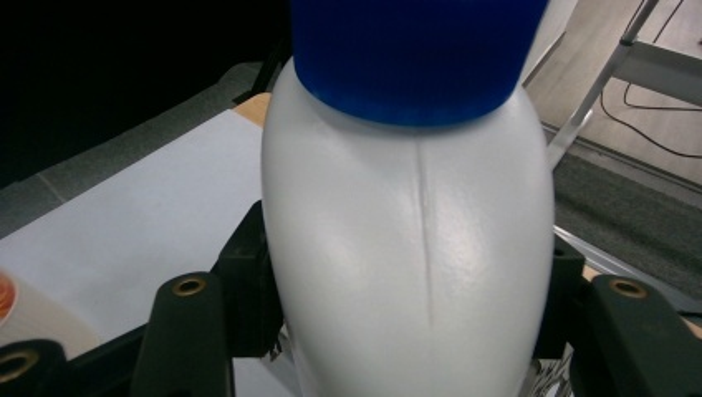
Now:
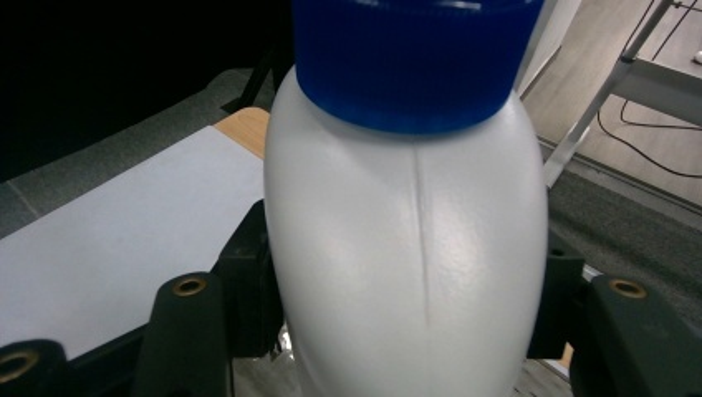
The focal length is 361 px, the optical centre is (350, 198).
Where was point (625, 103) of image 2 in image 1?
[628, 86]
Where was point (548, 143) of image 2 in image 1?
[551, 127]
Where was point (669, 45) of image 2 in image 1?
[671, 27]
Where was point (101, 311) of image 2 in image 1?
[148, 260]
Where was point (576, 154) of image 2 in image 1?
[579, 138]
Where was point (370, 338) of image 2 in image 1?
moved
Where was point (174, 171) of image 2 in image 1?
[201, 148]
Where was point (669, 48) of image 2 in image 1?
[671, 30]
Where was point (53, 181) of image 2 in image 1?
[79, 172]
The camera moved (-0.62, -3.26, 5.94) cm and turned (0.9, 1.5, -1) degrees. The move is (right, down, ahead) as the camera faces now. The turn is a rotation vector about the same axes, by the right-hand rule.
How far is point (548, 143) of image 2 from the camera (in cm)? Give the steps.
Match in image 1: (551, 127)
Lens distortion: small
Corrected for the turn = (551, 127) rotated by (-0.9, -1.5, 1) degrees = (539, 137)
Parallax in x = 539 - 548 = -9 px, too small to triangulate
Estimated depth ~ 150.8 cm
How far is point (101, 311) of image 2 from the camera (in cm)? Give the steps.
Match in image 1: (148, 260)
Lens distortion: small
Corrected for the turn = (148, 260) rotated by (-0.9, -1.5, 1) degrees = (134, 263)
Parallax in y = 263 - 311 = -48 px
Pixels from centre = 263 - 198 = 65 px
Depth = (focal length * move down - pixels from centre * move ahead) / parallax = (361 * (-3.26) - 65 * 5.94) / (-48) = (-1176.86 - 386.1) / (-48) = -1562.96 / (-48) = 32.6 cm
